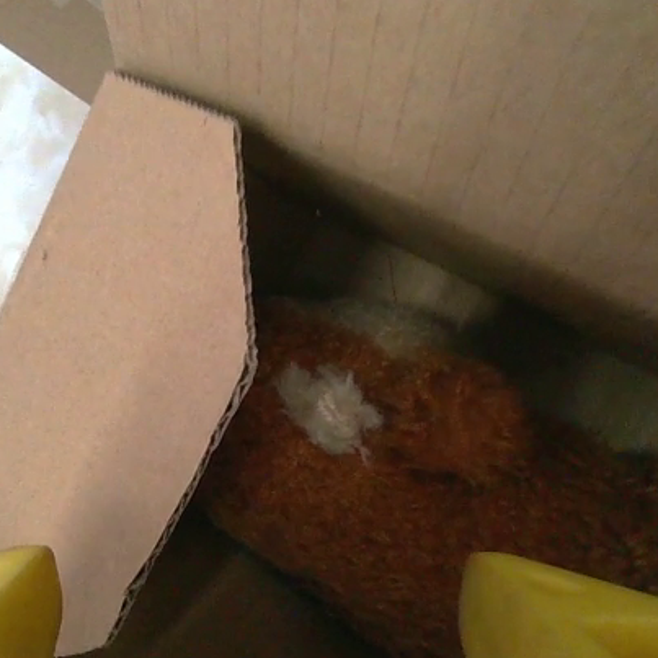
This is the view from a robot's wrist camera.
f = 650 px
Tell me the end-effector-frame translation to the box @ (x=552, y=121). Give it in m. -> Move the gripper 0.041 meters to the right, 0.061 meters up and 0.025 meters forward.
